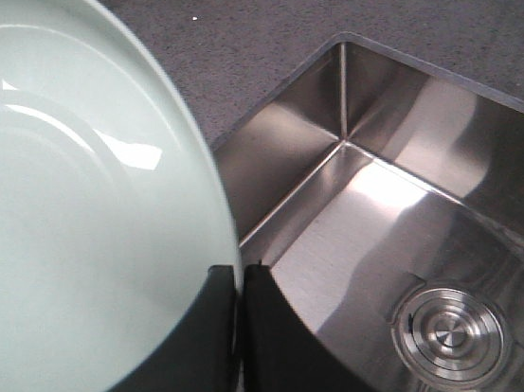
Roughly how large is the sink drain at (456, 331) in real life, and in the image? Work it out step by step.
Actual size ≈ 11.6 cm
Edge pixels: (414, 373), (484, 304)
Apparent size = sqrt((484 - 414)^2 + (373 - 304)^2) = 98 px
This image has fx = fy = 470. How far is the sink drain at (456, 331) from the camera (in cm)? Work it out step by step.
Distance = focal length * actual size / apparent size = 470 * 11.6 / 98 = 55.6 cm
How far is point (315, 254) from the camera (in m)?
0.626
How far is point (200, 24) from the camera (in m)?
0.680
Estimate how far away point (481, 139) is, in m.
0.536
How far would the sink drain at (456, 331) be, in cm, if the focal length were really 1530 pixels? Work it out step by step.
Distance = focal length * actual size / apparent size = 1530 * 11.6 / 98 = 181.1 cm
